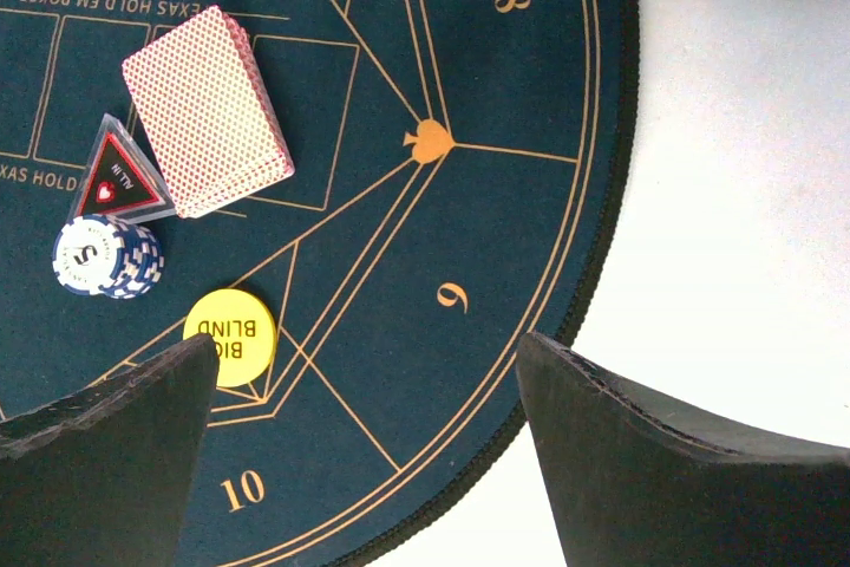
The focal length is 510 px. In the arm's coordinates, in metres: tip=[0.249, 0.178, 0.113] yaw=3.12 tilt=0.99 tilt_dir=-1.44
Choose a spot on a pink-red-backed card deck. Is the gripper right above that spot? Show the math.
Pink-red-backed card deck: pixel (207, 112)
Spot straight below the gripper: (413, 339)
Offset right in the image ≈ -0.102 m
Offset up in the image ≈ 0.117 m
Image right, in the arm's axes = (cos(yaw), sin(yaw)) = (cos(3.12), sin(3.12)) = (-1.000, 0.022)
Image up, in the arm's axes = (-sin(yaw), cos(yaw)) = (-0.022, -1.000)
Move = offset right × image right + offset up × image up = -0.102 × (-1.000, 0.022) + 0.117 × (-0.022, -1.000) = (0.099, -0.119) m
Target = tip + move = (0.249, 0.178) + (0.099, -0.119) = (0.348, 0.059) m
Length of the move = √(0.099² + (-0.119)²) = 0.155 m
Lined up (within 0.02 m)? 0.155 ≥ 0.02, so no
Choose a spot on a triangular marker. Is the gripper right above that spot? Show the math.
Triangular marker: pixel (116, 177)
Spot straight below the gripper: (413, 339)
Offset right in the image ≈ -0.159 m
Offset up in the image ≈ 0.090 m
Image right, in the arm's axes = (cos(yaw), sin(yaw)) = (cos(3.12), sin(3.12)) = (-1.000, 0.022)
Image up, in the arm's axes = (-sin(yaw), cos(yaw)) = (-0.022, -1.000)
Move = offset right × image right + offset up × image up = -0.159 × (-1.000, 0.022) + 0.090 × (-0.022, -1.000) = (0.157, -0.093) m
Target = tip + move = (0.249, 0.178) + (0.157, -0.093) = (0.406, 0.085) m
Length of the move = √(0.157² + (-0.093)²) = 0.182 m
Lined up (within 0.02 m)? 0.182 ≥ 0.02, so no
